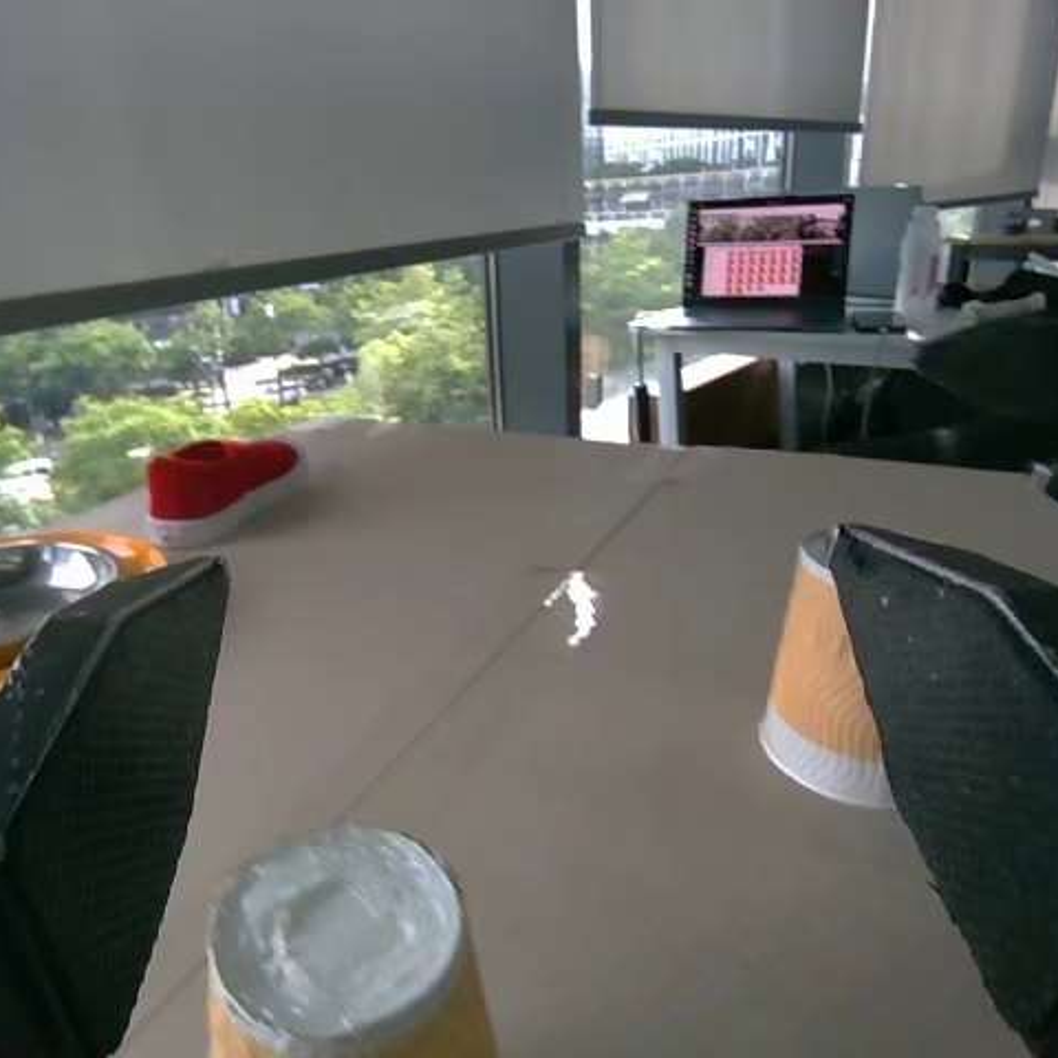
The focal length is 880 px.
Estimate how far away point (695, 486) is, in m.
0.672
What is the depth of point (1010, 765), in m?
0.070
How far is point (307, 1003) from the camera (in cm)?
16.2
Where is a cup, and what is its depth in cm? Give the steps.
Position in the image: (340, 935)
Endpoints: (210, 942), (468, 942)
Apparent size = 468 − 210 = 258 px
True size ≈ 5.2 cm
Depth = focal length × true size / apparent size = 880 × 5.2 / 258 = 17.7 cm
